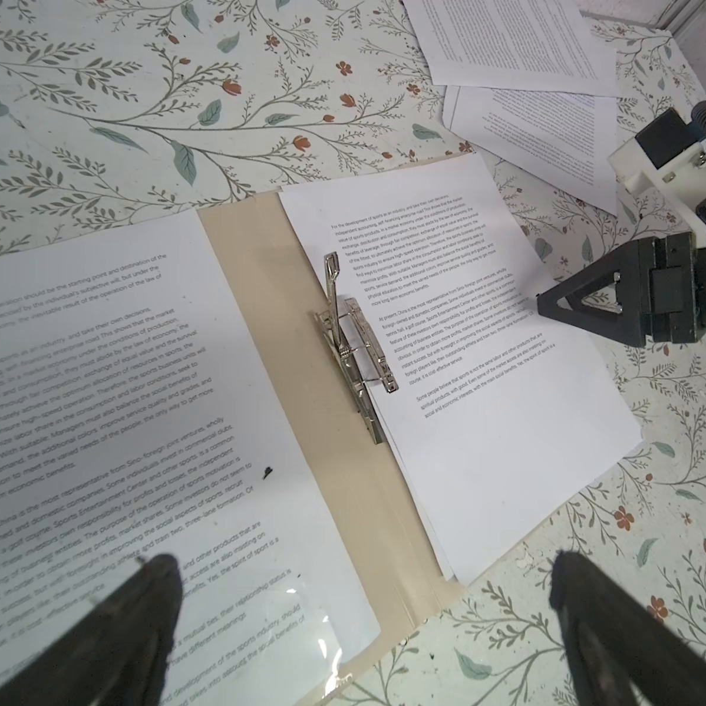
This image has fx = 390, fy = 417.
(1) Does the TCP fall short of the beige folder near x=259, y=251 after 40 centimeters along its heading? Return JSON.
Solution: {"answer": false}
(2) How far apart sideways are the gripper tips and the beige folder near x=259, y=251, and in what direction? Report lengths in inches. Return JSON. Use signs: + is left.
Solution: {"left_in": 3}
